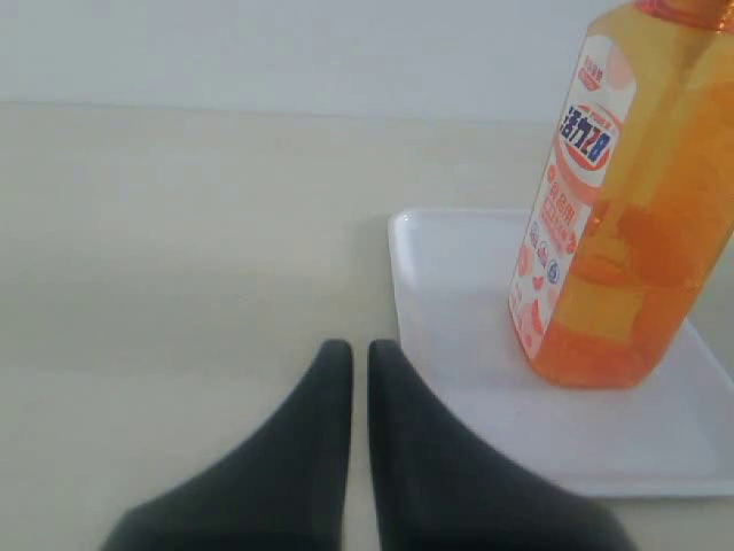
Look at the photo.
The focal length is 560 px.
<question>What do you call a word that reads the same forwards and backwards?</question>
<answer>A palindrome</answer>
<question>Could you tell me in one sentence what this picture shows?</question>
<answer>An orange bottle with a pink and white label stands in a shallow white tray on a pale surface, with the dark fingers of a gripper in the foreground.</answer>
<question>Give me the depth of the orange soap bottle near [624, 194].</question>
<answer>27.9 cm</answer>
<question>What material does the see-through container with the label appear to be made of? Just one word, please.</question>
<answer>Plastic</answer>
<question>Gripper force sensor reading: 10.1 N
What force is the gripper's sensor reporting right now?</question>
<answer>The gripper force sensor reads 10.1 N.</answer>
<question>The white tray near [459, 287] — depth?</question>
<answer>42.3 cm</answer>
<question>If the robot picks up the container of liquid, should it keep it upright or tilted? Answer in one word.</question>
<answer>Upright</answer>
